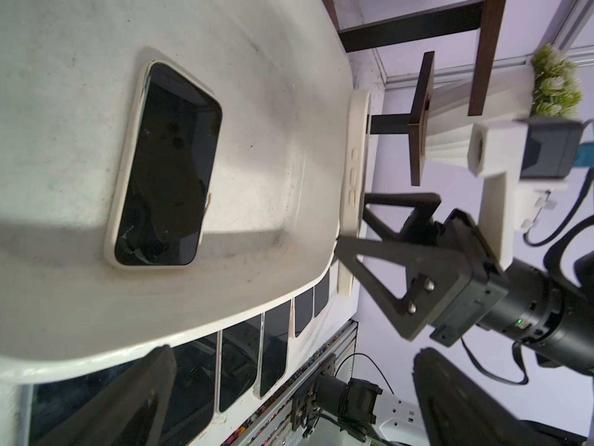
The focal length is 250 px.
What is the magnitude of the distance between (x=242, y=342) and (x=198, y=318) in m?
0.166

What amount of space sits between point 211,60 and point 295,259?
24.2cm

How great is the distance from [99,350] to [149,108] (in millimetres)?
161

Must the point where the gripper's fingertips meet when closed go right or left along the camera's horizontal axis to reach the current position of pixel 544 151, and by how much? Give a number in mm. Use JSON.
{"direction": "right", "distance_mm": 148}

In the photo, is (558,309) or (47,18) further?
(558,309)

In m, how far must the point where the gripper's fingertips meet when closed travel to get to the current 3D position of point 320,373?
0.553

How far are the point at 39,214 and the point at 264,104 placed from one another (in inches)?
9.44

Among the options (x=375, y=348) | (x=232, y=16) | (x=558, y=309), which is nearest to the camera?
(x=558, y=309)

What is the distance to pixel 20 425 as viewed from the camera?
0.159m

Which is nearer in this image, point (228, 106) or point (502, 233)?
point (502, 233)

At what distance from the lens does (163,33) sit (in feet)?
0.656

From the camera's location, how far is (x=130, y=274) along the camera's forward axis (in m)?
0.196

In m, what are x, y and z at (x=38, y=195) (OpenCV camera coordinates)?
(-0.157, -0.016, 0.151)

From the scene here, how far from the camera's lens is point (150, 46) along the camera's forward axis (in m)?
0.193

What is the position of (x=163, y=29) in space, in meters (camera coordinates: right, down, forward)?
(-0.108, -0.146, 0.200)

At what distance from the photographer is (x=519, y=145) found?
151 mm

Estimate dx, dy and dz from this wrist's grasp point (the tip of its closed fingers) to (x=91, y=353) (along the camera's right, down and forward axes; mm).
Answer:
(-96, 8, 21)

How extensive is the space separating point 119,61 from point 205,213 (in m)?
0.131

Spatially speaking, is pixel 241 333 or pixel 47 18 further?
pixel 241 333

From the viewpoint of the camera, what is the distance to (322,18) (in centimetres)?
27.3

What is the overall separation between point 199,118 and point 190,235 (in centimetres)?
10.3

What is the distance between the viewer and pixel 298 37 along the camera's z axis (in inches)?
11.77

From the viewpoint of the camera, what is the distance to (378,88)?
2.403 feet

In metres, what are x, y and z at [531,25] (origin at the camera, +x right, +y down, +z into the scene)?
(0.497, -0.392, 0.525)

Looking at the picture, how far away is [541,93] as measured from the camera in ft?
0.999

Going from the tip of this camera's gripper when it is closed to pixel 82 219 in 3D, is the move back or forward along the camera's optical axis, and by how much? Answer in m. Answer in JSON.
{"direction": "forward", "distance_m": 0.075}

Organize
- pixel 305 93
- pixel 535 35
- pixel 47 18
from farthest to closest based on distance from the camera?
1. pixel 535 35
2. pixel 305 93
3. pixel 47 18
